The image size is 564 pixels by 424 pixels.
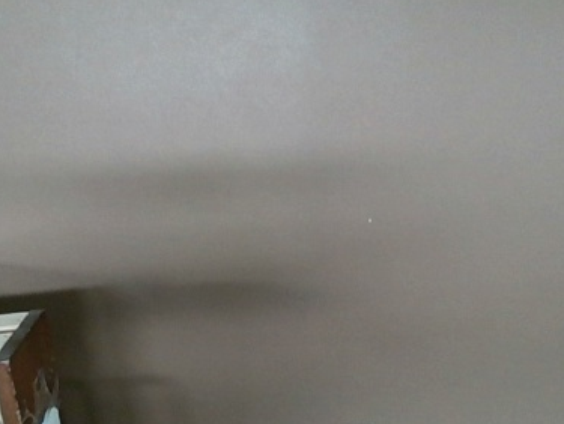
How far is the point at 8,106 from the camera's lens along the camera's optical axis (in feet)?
1.455

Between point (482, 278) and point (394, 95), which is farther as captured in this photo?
point (482, 278)

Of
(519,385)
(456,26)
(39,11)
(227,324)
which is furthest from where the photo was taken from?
(519,385)

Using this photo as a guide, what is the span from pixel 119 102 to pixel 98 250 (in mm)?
124

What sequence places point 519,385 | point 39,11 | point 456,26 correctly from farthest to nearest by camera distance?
point 519,385 → point 456,26 → point 39,11

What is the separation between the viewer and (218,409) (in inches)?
20.44

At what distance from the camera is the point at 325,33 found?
0.461m

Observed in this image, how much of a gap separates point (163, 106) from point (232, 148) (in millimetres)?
65

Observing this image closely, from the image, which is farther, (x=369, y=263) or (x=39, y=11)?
(x=369, y=263)

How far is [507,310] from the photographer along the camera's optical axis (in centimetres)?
52.7

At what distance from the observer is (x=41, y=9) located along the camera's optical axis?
432 mm

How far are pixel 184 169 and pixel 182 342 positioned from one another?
152mm

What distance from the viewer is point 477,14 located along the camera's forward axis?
0.471 m

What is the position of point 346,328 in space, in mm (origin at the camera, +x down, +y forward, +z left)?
(101, 515, -55)

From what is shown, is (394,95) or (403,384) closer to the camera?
(394,95)

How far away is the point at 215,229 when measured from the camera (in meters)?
0.483

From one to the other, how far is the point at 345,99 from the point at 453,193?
120 mm

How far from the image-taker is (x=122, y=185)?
467 millimetres

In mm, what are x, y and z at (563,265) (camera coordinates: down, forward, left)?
(46, 524, -236)

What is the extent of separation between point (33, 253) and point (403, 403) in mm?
352

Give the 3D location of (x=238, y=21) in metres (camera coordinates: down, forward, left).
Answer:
(-0.147, 0.451, 0.035)

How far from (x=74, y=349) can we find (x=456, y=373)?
338 mm

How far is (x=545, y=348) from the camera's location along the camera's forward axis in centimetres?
53.9
